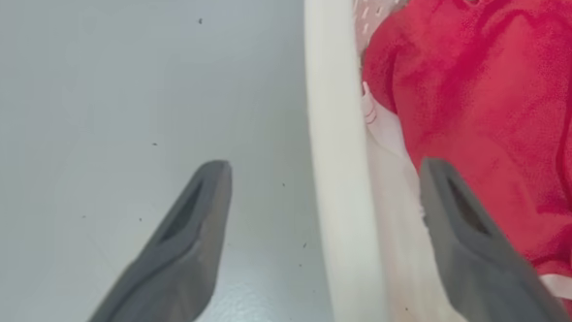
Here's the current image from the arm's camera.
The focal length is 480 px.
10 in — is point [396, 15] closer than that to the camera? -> yes
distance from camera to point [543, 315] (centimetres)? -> 6.3 cm
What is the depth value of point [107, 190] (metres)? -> 0.253 m
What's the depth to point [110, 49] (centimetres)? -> 25.2 cm
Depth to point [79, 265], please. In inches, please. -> 10.0 in
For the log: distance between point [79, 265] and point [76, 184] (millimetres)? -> 40 mm
